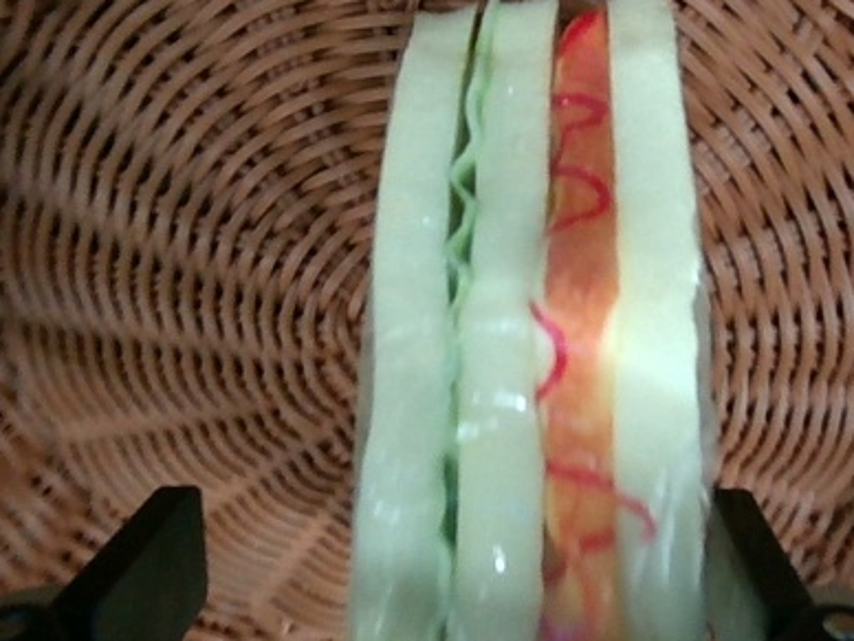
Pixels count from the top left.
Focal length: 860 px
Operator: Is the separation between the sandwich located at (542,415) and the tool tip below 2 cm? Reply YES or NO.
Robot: NO
